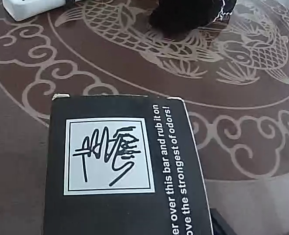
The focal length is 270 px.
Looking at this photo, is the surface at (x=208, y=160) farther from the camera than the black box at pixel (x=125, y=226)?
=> yep
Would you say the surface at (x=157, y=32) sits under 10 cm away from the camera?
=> nope
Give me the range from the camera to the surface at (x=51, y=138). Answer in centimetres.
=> 9 cm
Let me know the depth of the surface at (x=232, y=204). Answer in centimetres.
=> 13 cm
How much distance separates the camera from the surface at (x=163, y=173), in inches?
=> 4 in
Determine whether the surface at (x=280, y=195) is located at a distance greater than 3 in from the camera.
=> yep
